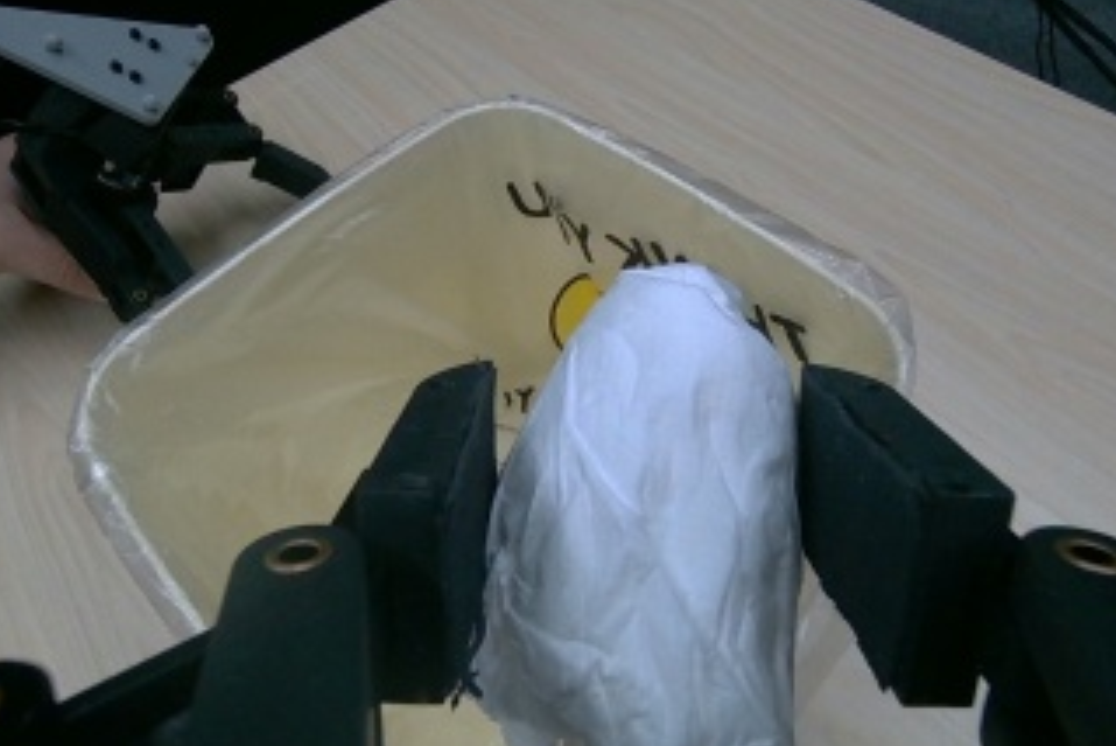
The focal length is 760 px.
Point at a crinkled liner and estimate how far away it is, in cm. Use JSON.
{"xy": [428, 271], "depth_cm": 25.9}
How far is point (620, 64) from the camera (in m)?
0.472
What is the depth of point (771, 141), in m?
0.423
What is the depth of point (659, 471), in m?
0.088
